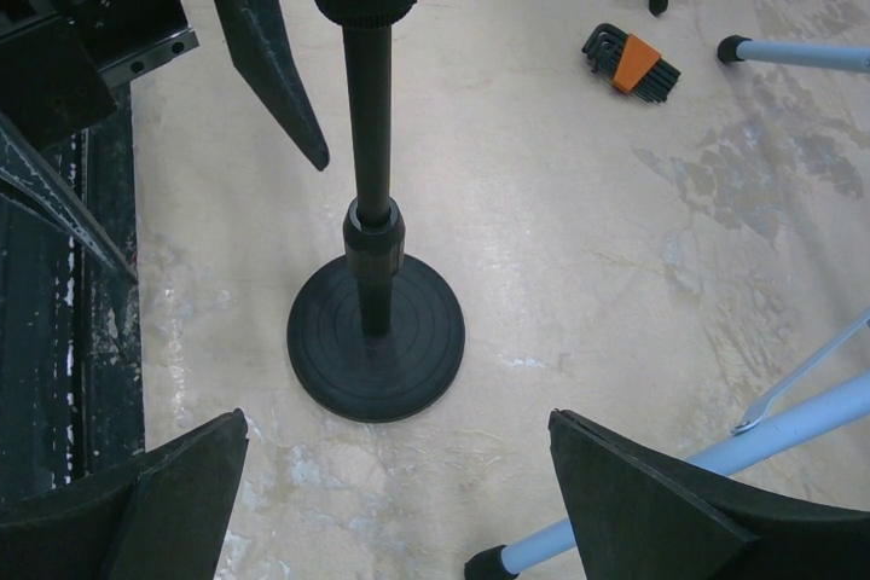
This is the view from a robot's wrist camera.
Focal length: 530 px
Prompt: Is the rack leg at (730,444) farther from the gripper's fingertips than 6 cm, taking the shortest straight path? Return a boolean.
Response: true

Prompt: The pole at (376,328) is where the rack leg at (730,444) has to end up. Which way does it move, left or right?
Response: left

Prompt: Which way does the pole at (376,328) have to go in the picture to reach the rack leg at (730,444)? Up or down?
Response: down

